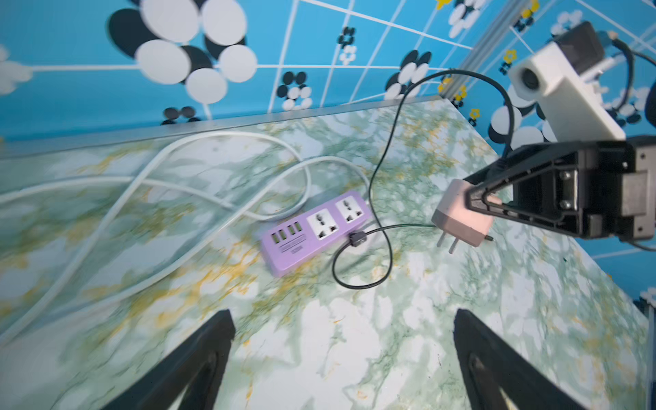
### Would a leftward swipe starting at the strip, as seen by the camera, head toward the charger?
no

### If the gripper shifted slightly right, as seen from its camera, would its distance to the charger become larger or smaller?
smaller

### Which wording, farther from or closer to, turns 'the charger is ___ the lens than the strip' into an incorrect statement?
farther from

### Raising the minimum range of a depth filter until one of the strip or the charger is dropped, which goes first?
the charger

